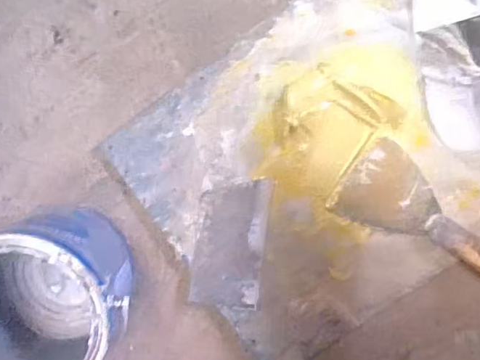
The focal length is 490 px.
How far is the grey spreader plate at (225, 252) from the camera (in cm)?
52.6
